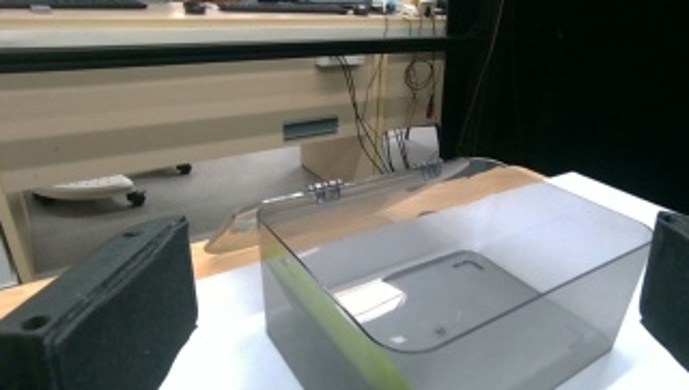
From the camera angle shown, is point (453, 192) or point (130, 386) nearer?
point (130, 386)

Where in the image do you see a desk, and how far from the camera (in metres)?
(160, 95), 1.350 metres

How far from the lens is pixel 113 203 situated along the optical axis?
193.8cm

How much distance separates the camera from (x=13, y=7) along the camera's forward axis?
1.24m

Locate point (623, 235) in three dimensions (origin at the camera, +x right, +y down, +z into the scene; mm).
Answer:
(199, 29, 322)

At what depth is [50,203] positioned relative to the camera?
6.312 ft

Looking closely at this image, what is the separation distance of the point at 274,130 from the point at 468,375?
141.9 cm

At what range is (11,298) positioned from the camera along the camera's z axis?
0.41 m

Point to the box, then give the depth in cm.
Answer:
[451, 300], 39.0 cm

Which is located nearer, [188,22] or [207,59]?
[207,59]

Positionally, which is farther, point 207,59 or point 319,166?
point 319,166

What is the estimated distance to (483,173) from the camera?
425mm

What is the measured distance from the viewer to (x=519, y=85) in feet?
5.04

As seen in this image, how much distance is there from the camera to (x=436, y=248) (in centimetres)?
45.6

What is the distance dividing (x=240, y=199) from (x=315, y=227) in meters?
1.67

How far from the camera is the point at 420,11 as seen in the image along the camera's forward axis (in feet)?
5.70

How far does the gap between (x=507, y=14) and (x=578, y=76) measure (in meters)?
0.30

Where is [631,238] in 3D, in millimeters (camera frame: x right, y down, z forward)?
(202, 30, 316)

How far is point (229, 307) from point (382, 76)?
56.29 inches
